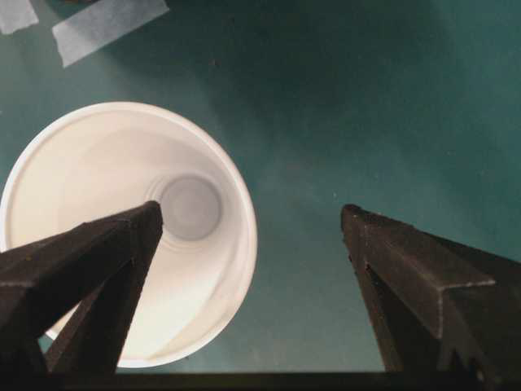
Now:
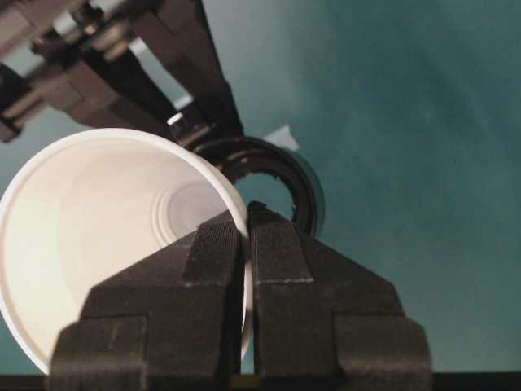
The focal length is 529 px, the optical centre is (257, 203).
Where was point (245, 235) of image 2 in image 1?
moved
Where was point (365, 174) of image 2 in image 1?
[328, 48]
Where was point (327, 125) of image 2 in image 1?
out of view
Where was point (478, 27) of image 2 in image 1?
out of view
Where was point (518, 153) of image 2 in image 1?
out of view
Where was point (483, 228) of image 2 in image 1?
[513, 142]
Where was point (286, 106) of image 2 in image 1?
out of view
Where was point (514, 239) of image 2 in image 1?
out of view
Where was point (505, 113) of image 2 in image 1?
out of view
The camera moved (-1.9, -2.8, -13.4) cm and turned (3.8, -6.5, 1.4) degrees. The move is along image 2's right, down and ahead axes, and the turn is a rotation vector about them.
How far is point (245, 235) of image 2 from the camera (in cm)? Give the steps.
Same point in image 1: it moved, so can't triangulate
Depth by eye ~ 13.3 cm
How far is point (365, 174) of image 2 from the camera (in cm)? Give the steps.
Same point in image 1: (328, 48)
Lens distortion: small
Corrected for the turn = (328, 48) rotated by (-3.8, 6.5, -1.4) degrees = (385, 80)
Parallax in y = 80 - 174 = -94 px
Pixels from centre = 80 - 203 = -123 px
Depth = (focal length * move down - pixels from centre * move ahead) / parallax = (529 * (-2.8) - (-123) * (-13.4)) / (-94) = (-1481.2 - 1648.2) / (-94) = -3129.4 / (-94) = 33.3 cm
